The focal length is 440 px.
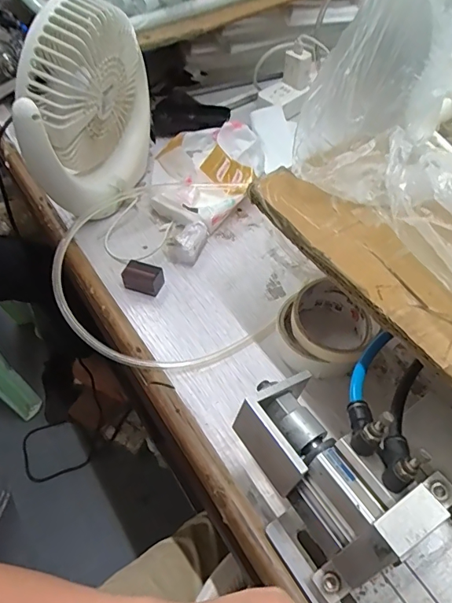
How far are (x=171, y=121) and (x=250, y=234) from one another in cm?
24.9

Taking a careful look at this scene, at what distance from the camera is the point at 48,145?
1.433ft

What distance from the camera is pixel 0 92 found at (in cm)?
68.6

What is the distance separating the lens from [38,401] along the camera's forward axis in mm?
1159

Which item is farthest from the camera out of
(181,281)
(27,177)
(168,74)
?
(168,74)

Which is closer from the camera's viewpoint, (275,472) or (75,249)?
(275,472)

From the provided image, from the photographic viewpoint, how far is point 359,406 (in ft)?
0.92

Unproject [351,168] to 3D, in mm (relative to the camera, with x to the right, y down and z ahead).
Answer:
(96, -101, 341)

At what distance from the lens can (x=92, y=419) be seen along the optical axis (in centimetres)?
112.1

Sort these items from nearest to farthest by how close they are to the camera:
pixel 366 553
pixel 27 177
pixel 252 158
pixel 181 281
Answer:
pixel 366 553, pixel 181 281, pixel 252 158, pixel 27 177

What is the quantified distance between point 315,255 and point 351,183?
7.8 centimetres

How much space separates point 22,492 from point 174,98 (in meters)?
0.95

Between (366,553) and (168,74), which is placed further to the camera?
(168,74)

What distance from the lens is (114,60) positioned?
17.93 inches

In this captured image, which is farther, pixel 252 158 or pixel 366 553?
pixel 252 158

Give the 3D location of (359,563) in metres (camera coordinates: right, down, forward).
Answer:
(0.077, 0.151, 0.249)

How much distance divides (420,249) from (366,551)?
178 mm

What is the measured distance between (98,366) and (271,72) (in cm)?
72.7

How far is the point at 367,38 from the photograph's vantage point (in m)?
0.31

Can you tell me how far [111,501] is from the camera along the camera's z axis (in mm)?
1042

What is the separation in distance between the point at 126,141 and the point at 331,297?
32.3 centimetres

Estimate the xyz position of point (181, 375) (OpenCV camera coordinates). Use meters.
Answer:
(-0.041, 0.070, 0.408)

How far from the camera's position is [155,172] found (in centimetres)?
56.4
